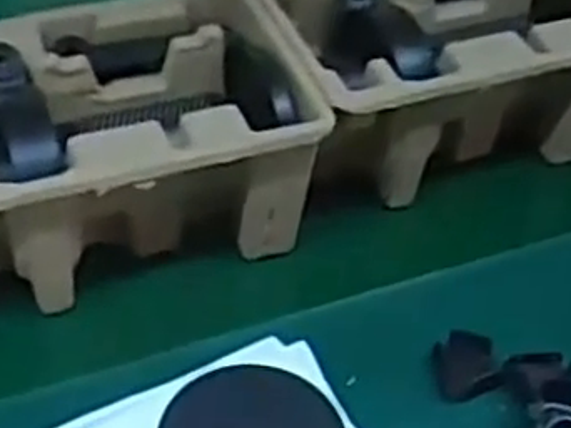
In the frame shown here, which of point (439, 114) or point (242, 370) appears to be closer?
point (242, 370)

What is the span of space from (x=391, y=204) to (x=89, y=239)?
195 millimetres

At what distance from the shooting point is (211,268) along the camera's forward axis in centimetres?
63.3

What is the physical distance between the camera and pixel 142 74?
2.061 feet

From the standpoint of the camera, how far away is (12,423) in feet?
1.767

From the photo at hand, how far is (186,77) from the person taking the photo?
2.067ft

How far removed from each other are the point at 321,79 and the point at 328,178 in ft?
0.217

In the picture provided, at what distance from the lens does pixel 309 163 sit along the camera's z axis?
0.592 metres

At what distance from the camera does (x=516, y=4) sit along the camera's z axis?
2.353 ft

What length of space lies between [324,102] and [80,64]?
0.139 metres

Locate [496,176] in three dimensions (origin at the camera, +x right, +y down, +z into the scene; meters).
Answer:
(0.147, -0.026, 0.731)

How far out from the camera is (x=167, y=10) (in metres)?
0.648

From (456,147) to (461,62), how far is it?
9.6cm

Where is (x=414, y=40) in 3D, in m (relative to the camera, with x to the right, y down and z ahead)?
(0.079, -0.105, 0.649)

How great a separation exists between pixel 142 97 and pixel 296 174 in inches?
4.15

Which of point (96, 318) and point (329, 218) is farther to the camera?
point (329, 218)

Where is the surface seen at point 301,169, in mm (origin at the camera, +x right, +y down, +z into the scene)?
(9, -25, 594)

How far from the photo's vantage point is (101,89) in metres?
0.619

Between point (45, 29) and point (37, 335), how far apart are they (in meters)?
0.178

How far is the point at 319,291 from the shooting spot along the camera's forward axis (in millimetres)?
671
